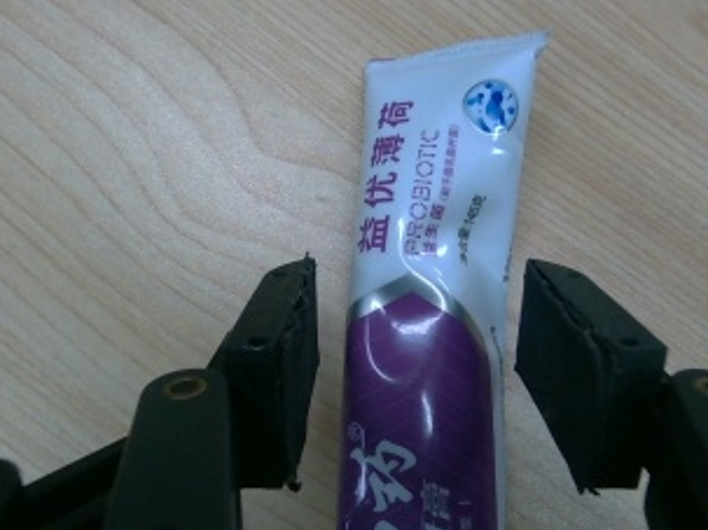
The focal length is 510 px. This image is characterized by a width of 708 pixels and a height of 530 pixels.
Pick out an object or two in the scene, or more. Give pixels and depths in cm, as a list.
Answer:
- table (59, 162): 13.2 cm

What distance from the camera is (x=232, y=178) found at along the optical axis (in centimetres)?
13.2

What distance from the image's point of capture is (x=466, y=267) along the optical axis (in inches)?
4.35

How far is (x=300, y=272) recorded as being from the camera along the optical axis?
3.91 inches

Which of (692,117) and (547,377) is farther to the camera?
(692,117)

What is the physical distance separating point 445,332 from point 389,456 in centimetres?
2.6

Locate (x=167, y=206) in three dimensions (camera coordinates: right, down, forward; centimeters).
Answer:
(-4.7, -1.5, 13.0)

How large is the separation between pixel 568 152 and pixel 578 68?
1.00 inches

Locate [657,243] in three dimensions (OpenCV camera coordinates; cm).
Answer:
(8.0, -0.5, 12.9)

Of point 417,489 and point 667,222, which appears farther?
point 667,222

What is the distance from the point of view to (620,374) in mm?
65

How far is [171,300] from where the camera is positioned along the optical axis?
12.6 cm

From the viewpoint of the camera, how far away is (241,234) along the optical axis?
5.08 inches

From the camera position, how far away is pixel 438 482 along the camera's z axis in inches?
3.77

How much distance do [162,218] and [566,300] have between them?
3.84 inches

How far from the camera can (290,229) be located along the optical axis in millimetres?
129
